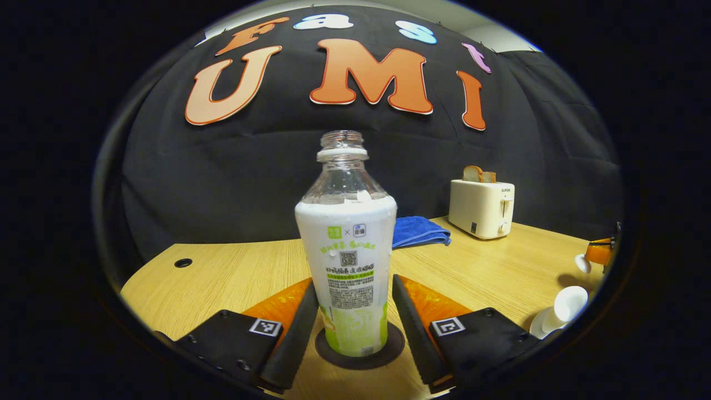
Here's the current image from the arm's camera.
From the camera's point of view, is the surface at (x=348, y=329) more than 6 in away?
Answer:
No.
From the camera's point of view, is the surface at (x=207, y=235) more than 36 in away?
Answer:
No.
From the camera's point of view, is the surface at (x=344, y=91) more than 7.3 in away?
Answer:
Yes.
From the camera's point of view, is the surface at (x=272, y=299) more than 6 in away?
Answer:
No.
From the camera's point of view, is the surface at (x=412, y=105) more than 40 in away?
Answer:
No.
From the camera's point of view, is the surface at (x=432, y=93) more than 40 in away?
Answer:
No.
